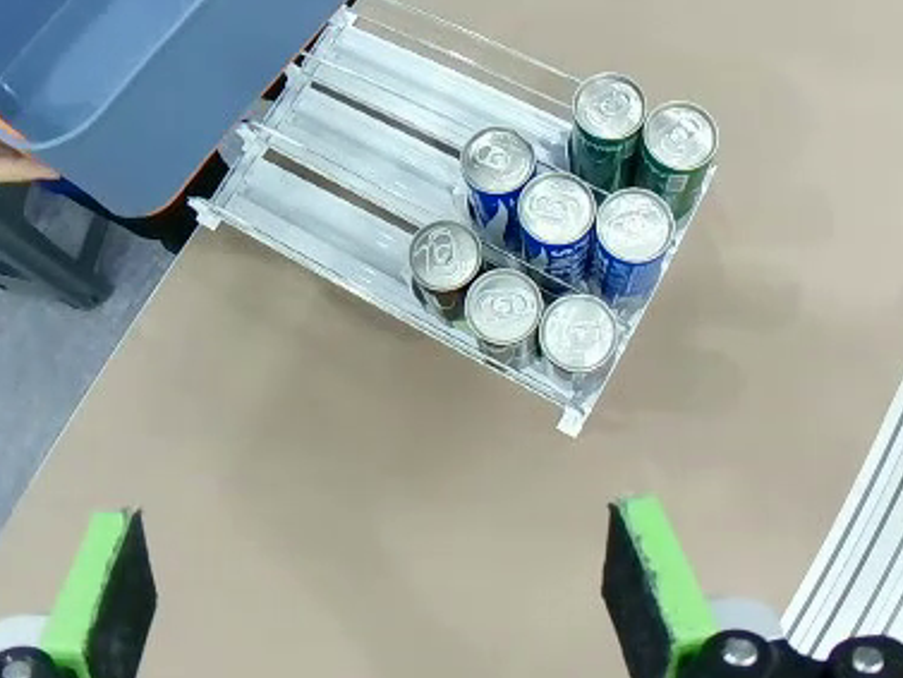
Q: To pick up the blue POCARI SWEAT can at [633, 226], how wide is it across?
A: About 4.8 cm across.
Q: Depth reading at the blue POCARI SWEAT can at [633, 226]?
A: I'd say 54.6 cm.
